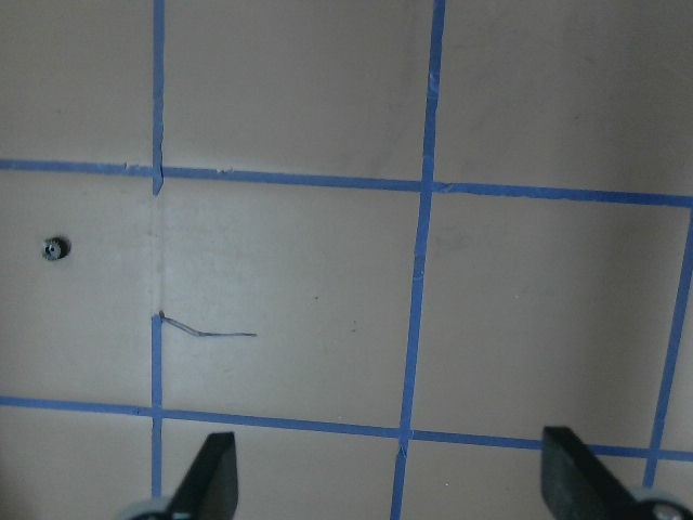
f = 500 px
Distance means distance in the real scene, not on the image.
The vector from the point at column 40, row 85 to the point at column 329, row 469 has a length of forty-six centimetres.
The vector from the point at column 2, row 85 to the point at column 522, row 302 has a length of fifty-two centimetres.
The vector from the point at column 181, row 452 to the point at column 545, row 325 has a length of thirty-eight centimetres.
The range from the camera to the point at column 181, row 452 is fifty-one centimetres.
